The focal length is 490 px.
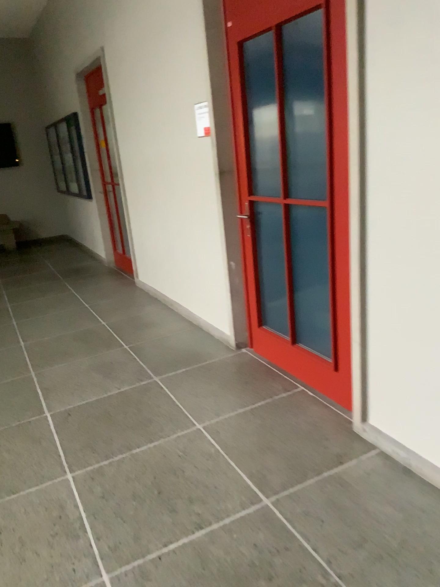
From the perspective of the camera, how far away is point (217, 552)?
1.80 m

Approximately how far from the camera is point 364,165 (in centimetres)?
204

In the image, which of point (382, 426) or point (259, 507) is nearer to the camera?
point (259, 507)

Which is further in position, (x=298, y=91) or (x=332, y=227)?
(x=298, y=91)

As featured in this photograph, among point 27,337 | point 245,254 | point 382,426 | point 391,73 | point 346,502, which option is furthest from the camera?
point 27,337

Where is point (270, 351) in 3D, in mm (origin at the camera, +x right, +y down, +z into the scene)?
(339, 421, 3203)

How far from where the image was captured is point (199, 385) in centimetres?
305

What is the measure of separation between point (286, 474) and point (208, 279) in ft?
6.02

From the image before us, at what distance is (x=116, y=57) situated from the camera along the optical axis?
181 inches

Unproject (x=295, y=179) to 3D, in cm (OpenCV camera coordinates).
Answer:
(65, -92, 412)

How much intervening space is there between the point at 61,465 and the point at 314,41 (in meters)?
3.55

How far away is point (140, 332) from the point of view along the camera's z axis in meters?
4.03

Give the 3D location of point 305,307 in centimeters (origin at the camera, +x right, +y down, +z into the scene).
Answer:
(57, 13, 320)

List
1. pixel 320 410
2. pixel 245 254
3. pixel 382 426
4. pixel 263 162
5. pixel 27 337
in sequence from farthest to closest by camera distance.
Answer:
pixel 27 337, pixel 263 162, pixel 245 254, pixel 320 410, pixel 382 426

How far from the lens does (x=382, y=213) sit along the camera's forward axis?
2006mm

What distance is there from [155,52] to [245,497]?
323 cm

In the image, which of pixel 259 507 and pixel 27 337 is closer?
pixel 259 507

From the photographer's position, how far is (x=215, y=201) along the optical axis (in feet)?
11.0

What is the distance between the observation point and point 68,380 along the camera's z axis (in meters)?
3.29

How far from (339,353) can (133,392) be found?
1.31 meters

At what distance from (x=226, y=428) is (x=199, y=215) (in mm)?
1685

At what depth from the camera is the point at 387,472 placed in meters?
2.13

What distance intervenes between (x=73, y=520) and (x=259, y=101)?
3286mm
